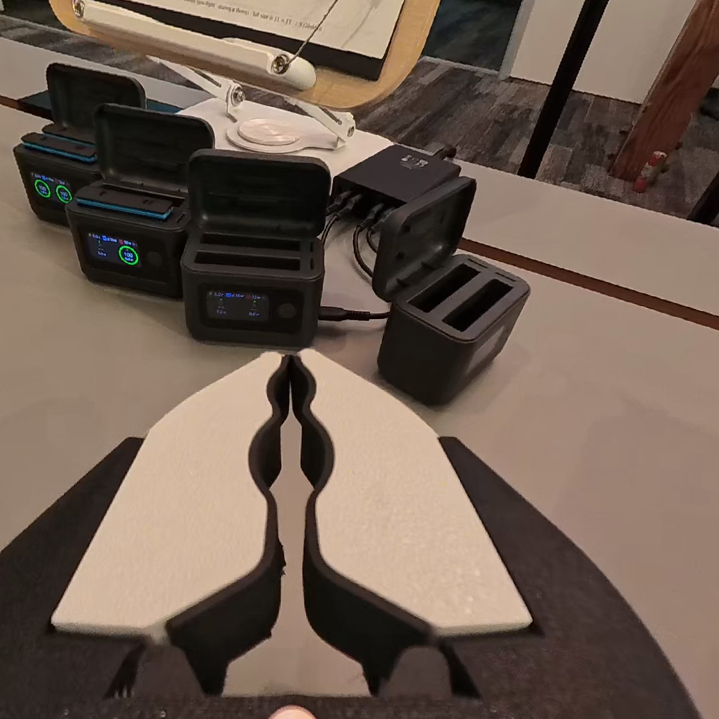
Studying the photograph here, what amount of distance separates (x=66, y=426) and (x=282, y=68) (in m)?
0.261

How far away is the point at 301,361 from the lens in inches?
4.68

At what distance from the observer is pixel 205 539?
0.071 metres

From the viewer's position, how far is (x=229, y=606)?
6.3 cm

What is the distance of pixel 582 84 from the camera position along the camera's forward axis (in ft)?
11.721

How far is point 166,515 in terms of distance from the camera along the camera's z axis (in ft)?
0.242

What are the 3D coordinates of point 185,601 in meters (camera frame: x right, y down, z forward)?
(-0.024, 0.032, 0.062)

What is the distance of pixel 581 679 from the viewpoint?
0.060 meters

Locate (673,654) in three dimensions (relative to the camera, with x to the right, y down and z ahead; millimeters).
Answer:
(115, 112, 200)

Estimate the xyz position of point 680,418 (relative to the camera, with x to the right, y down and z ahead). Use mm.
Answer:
(171, 35, 303)

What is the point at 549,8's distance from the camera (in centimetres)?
340.3

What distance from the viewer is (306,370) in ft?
0.379

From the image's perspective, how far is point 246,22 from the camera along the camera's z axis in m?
0.347
